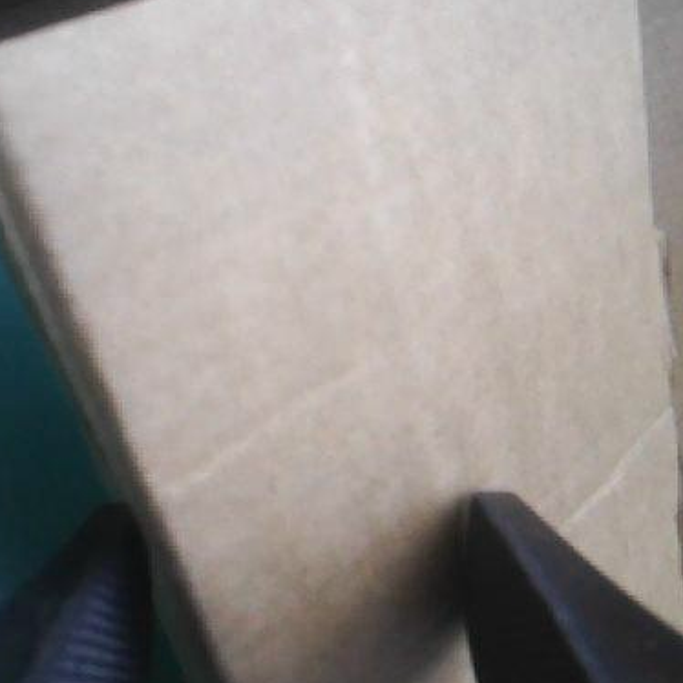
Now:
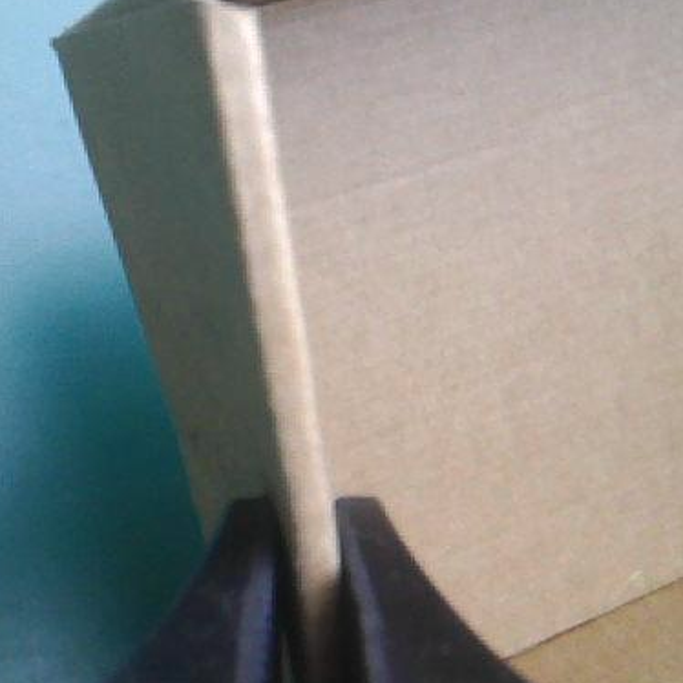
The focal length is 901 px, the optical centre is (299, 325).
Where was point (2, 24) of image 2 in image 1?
out of view
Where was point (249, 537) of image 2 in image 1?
on the gripper
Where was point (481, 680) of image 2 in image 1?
on the gripper
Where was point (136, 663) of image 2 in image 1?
on the gripper
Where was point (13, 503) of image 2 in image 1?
out of view
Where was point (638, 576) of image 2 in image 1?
hidden
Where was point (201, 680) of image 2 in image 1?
on the gripper
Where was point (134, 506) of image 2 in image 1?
out of view
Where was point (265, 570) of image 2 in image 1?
on the gripper
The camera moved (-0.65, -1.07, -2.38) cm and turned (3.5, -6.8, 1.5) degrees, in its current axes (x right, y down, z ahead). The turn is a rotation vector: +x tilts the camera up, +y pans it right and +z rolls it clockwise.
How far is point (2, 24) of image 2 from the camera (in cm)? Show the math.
Match in image 1: out of view, so can't triangulate
Depth ≈ 31.1 cm
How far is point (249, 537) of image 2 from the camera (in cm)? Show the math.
Match in image 1: it moves with the camera, so can't triangulate
Depth ≈ 10.3 cm
